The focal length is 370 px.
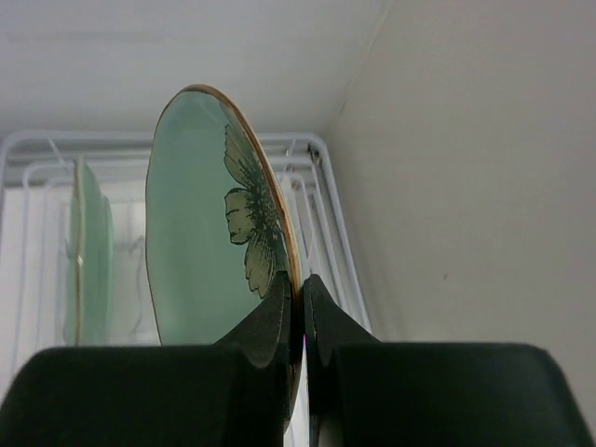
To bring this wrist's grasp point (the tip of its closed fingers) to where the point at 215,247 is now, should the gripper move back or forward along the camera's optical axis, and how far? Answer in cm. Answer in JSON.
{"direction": "forward", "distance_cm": 5.8}

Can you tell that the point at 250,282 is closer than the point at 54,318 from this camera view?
Yes

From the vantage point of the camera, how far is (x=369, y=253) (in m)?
0.495

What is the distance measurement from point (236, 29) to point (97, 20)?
0.128m

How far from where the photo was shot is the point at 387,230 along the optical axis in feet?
1.469

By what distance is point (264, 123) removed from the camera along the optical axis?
1.713 feet

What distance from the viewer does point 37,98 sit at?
0.395m

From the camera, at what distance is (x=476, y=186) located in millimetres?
313

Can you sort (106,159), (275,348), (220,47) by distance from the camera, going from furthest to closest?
(106,159)
(220,47)
(275,348)

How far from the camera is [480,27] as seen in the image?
287mm

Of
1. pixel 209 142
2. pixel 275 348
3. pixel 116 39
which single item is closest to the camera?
pixel 275 348

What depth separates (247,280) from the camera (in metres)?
0.191

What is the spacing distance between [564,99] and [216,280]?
0.250 m

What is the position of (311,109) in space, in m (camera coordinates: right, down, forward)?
(0.009, -0.168, 0.520)

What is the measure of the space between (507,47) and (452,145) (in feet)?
0.289

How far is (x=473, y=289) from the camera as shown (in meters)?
0.329

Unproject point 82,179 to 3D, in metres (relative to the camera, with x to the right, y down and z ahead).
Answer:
(-0.156, -0.034, 0.255)

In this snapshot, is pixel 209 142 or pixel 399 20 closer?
pixel 209 142

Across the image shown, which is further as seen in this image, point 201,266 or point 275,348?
point 201,266

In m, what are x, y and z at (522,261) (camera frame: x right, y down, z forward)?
(0.168, 0.026, 0.280)

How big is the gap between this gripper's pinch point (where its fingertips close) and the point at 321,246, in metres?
0.352

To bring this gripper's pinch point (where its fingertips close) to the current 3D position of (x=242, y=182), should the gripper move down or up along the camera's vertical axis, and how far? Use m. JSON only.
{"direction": "up", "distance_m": 0.043}

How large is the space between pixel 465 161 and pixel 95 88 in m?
0.393

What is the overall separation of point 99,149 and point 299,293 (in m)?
0.447

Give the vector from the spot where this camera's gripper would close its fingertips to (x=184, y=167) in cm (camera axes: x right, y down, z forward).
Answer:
(-6.6, -5.6, 6.0)

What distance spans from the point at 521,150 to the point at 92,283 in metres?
0.315

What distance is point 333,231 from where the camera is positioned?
51.1 centimetres
